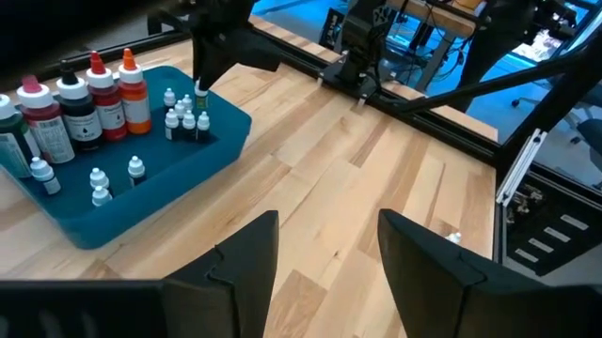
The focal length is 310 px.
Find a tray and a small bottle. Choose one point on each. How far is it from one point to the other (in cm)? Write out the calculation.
Tray: at (182, 162), depth ≈ 34.6 cm
Small bottle: at (42, 173), depth ≈ 32.3 cm
Offset across the image ≈ 14.3 cm
Depth offset = 34.6 - 32.3 = 2.3 cm
Distance = sqrt(offset across the image^2 + depth offset^2) = sqrt(14.3^2 + 2.3^2) = 14.5 cm
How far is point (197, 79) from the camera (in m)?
0.416
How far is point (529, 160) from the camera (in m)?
0.545
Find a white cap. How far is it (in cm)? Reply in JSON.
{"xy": [136, 165], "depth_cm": 35.3}
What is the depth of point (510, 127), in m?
2.661
